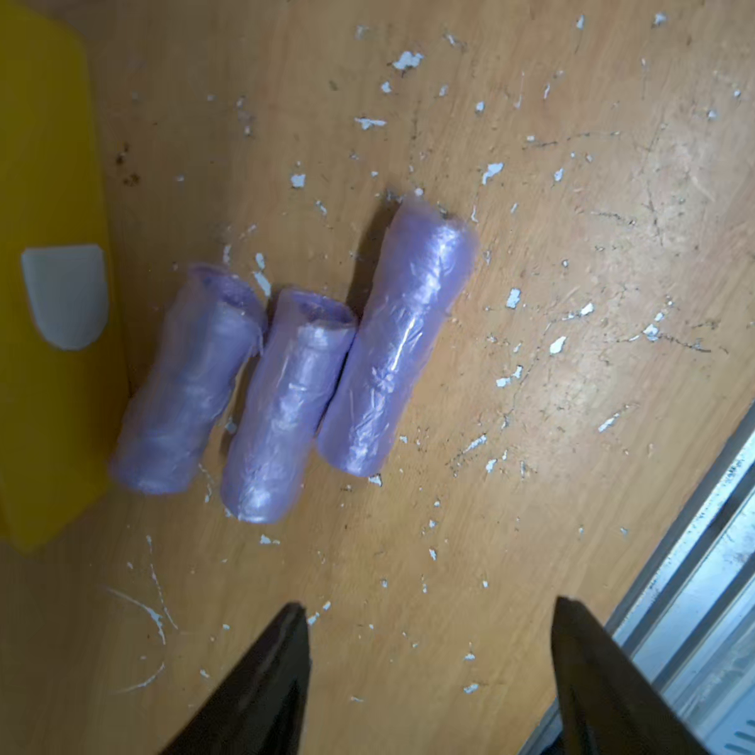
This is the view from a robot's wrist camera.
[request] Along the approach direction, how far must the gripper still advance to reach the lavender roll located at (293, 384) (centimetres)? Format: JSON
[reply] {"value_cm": 9.3}
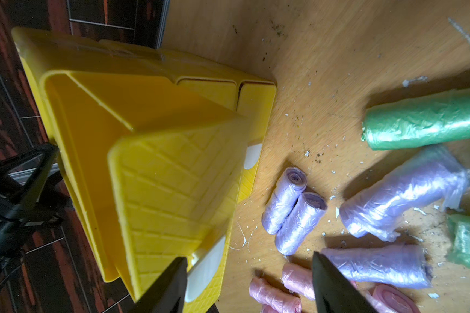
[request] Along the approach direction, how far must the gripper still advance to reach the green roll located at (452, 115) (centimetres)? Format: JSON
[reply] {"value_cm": 7.1}
